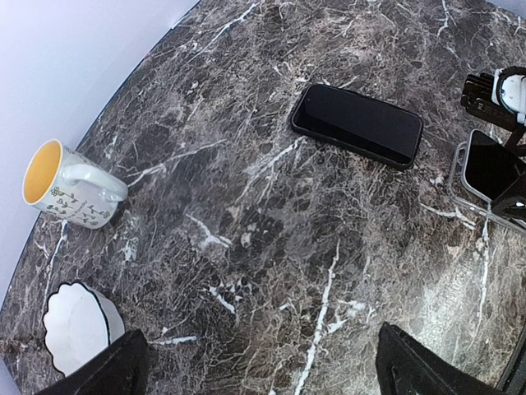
from the fingertips, is the black phone at (357,123) under 0.36 m away
Answer yes or no. Answer: Yes.
What side-to-side motion aligns the claw with the white mug at (64,185)? Answer: 0.220 m left.
Along the gripper's pointing direction, how far is the fingertip plane from the white bowl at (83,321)? Answer: Approx. 0.153 m.
Left or right of the gripper: the white bowl? Answer: Left.
